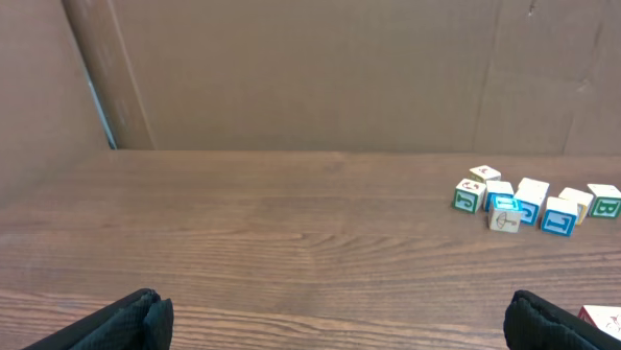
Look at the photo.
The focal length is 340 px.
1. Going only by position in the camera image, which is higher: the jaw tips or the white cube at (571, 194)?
the white cube at (571, 194)
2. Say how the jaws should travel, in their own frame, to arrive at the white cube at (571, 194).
28.7 centimetres right, 10.7 centimetres down and 28.0 centimetres forward
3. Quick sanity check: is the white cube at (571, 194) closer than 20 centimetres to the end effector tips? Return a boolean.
false
